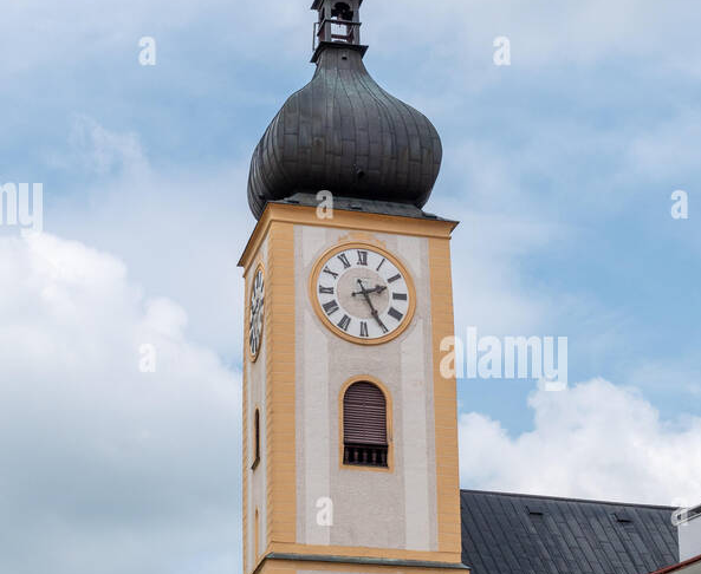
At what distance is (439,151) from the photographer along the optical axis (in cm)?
5966

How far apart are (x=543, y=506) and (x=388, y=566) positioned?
719cm

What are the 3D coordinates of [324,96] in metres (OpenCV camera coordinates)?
(-0.74, -5.55, 59.45)

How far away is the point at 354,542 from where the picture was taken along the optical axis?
5423cm

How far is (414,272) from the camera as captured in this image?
5792 cm

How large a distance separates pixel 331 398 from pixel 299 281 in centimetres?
358

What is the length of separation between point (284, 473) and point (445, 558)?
4952mm

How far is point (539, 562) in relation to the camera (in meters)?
56.8

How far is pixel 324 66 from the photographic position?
6121cm

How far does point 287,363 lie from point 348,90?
902 cm

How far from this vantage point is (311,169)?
192ft

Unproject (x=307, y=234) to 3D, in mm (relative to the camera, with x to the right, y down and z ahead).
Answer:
(-1196, -1483, 57560)

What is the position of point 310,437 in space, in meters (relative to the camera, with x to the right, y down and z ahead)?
(-1.10, 4.12, 55.19)

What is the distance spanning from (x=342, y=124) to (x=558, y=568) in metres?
14.3

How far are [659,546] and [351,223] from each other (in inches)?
515

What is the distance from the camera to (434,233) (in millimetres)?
58545

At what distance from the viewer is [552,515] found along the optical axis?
58.9 m

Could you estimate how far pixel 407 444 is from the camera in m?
55.8
